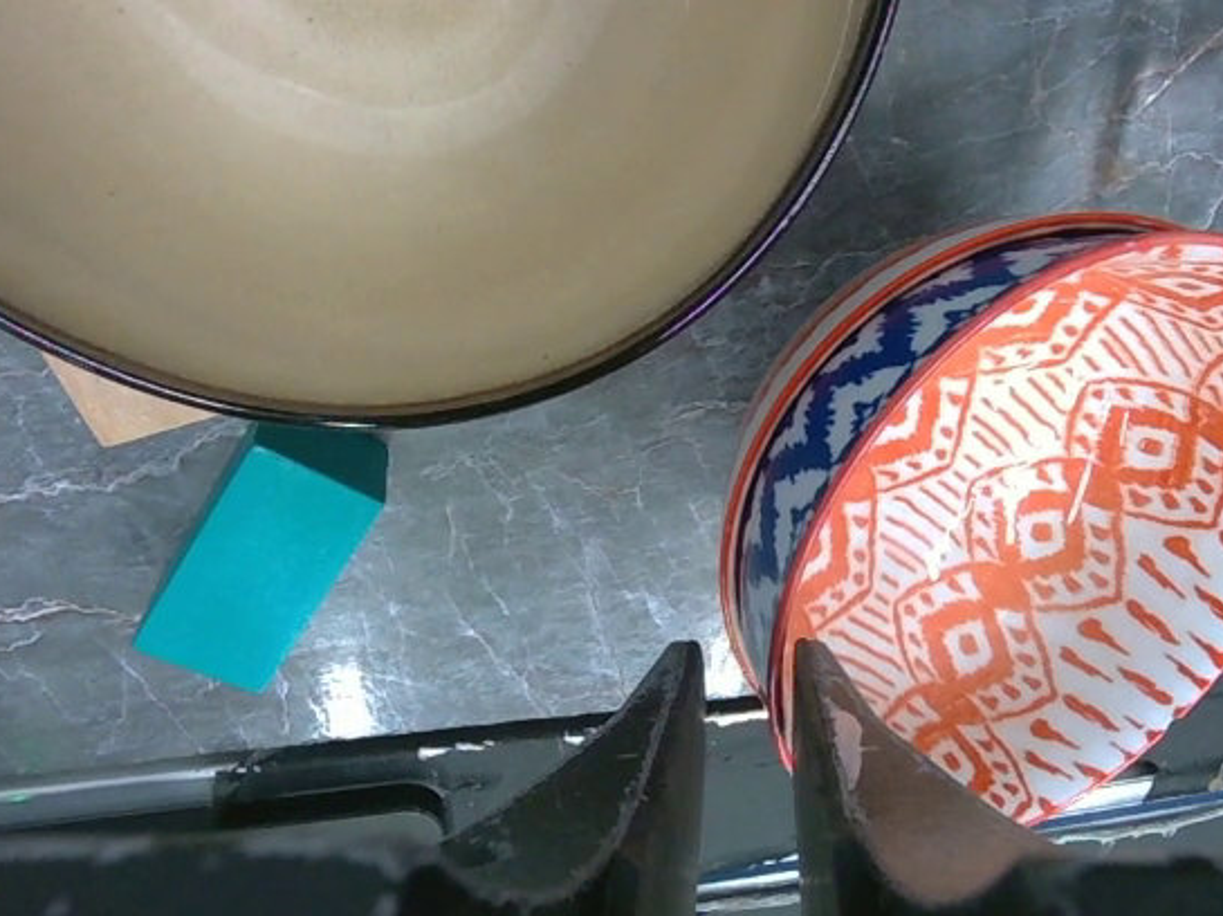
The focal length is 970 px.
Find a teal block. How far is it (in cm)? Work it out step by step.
Location: (297, 499)
Edge pixels: (203, 513), (331, 586)
Apparent size = √((331 - 203)² + (586 - 513)²) = 147 px
Actual size ≈ 2.5 cm
Depth = focal length × actual size / apparent size = 970 × 2.5 / 147 = 16.5 cm
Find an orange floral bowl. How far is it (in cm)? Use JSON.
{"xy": [1062, 521], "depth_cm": 20.0}
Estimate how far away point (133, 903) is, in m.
0.033
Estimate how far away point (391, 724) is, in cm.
23.3
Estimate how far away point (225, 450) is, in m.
0.189
